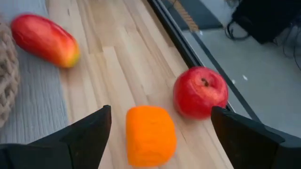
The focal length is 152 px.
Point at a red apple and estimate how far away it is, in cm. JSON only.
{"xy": [200, 91], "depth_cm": 20.2}
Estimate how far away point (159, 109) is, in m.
0.186
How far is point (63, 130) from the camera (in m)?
0.067
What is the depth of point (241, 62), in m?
1.670
